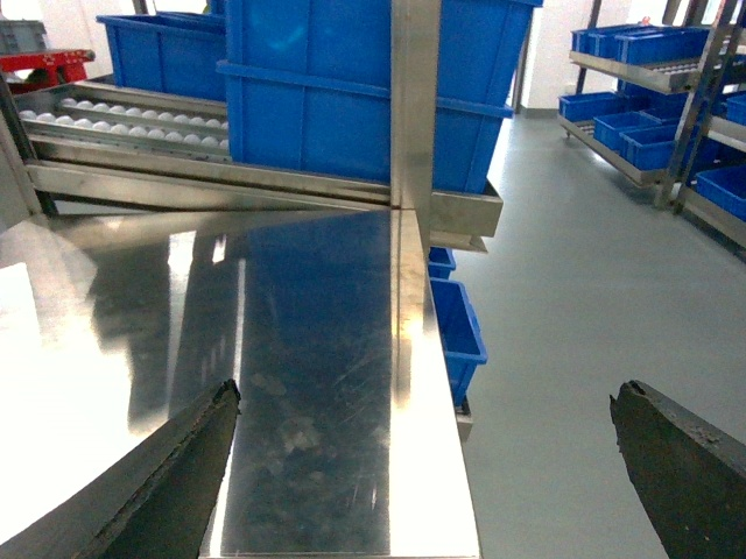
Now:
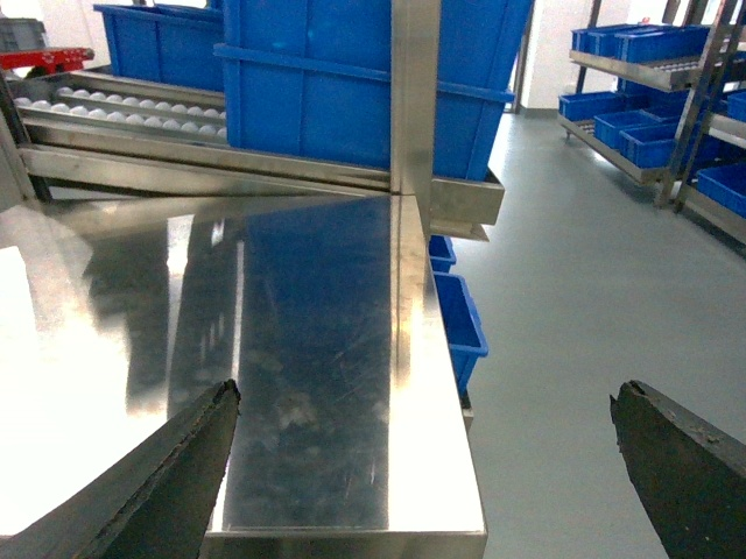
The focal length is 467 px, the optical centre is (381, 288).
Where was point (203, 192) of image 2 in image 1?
[205, 207]
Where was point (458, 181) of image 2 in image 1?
[457, 194]
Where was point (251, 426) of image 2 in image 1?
[256, 451]
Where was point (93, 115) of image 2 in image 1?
[97, 128]
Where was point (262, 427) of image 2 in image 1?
[267, 452]
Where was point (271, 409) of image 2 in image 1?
[275, 434]
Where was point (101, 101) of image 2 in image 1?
[105, 112]
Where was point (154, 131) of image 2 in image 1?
[157, 143]
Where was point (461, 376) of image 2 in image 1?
[460, 384]
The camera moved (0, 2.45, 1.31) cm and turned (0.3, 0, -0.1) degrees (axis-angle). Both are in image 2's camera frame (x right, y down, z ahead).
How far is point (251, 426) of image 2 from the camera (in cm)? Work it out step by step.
In image 1: (256, 451)
Lens distortion: small
With the camera's turn undone = (256, 451) rotated by (-0.3, 0, 0.1) degrees = (255, 454)
Shift in y = 454 − 426 = 28 px
Pixels from centre = 454 − 288 = 166 px
Depth = (focal length × move down − pixels from centre × move ahead) / shift = (467 × 2.45 − 166 × 1.31) / 28 = (1144.15 − 217.46) / 28 = 926.69 / 28 = 33.1 cm
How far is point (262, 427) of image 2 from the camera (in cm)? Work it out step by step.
In image 1: (267, 452)
Lens distortion: small
With the camera's turn undone = (267, 452) rotated by (-0.3, 0, 0.1) degrees = (266, 455)
Shift in y = 455 − 427 = 28 px
Pixels from centre = 455 − 288 = 167 px
Depth = (focal length × move down − pixels from centre × move ahead) / shift = (467 × 2.45 − 167 × 1.31) / 28 = (1144.15 − 218.77) / 28 = 925.38 / 28 = 33.0 cm
